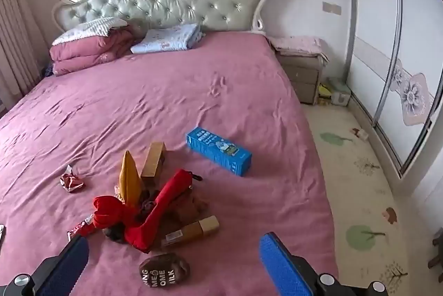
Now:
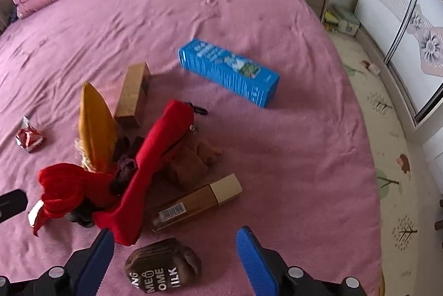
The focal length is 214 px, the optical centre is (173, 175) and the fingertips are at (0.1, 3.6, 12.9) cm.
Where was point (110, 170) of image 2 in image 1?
[136, 208]
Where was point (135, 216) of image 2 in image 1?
[151, 231]
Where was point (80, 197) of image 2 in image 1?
[118, 218]
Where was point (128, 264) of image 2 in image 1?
[141, 265]
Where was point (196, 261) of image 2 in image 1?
[187, 267]
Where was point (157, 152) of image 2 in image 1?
[167, 198]
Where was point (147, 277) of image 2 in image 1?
[154, 275]
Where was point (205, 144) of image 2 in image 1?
[198, 197]
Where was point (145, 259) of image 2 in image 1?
[153, 262]
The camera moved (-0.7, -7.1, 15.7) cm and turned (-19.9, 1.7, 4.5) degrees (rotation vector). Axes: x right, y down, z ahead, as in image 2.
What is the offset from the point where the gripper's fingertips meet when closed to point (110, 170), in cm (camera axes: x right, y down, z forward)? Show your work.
In image 1: (136, 208)
Lens distortion: small
With the camera's turn undone = (136, 208) rotated by (19.9, -1.7, -4.5) degrees = (129, 136)
Shift in y = 136 - 170 = -34 px
Pixels from centre = 136 - 175 = -39 px
Depth = (focal length * move down - pixels from centre * move ahead) / shift = (214 * (-7.1) - (-39) * 15.7) / (-34) = (-1519.4 - (-612.3)) / (-34) = -907.1 / (-34) = 26.7 cm
Right of the camera: about -8.2 cm
Down from the camera: about -0.6 cm
From the fingertips = (right, down, depth) - fingertips = (-8.2, -0.6, 26.7) - (0.1, 3.6, 12.9) = (-8.3, -4.2, 13.8) cm
Between the fingers? no
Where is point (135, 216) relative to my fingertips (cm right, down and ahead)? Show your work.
In image 1: (151, 231)
Lens distortion: small
With the camera's turn undone = (151, 231) rotated by (19.9, -1.7, -4.5) degrees = (147, 157)
Shift in y = 157 - 216 = -59 px
Pixels from centre = 157 - 175 = -18 px
Depth = (focal length * move down - pixels from centre * move ahead) / shift = (214 * (-7.1) - (-18) * 15.7) / (-59) = (-1519.4 - (-282.6)) / (-59) = -1236.8 / (-59) = 21.0 cm
Right of the camera = (x - centre x) * depth / focal length = (135 - 173) * 21.0 / 214 = -3.7 cm
Down from the camera = (y - centre y) * depth / focal length = (216 - 175) * 21.0 / 214 = 4.0 cm
From the fingertips = (right, down, depth) - fingertips = (-3.7, 4.0, 21.0) - (0.1, 3.6, 12.9) = (-3.8, 0.4, 8.1) cm
Between the fingers? no
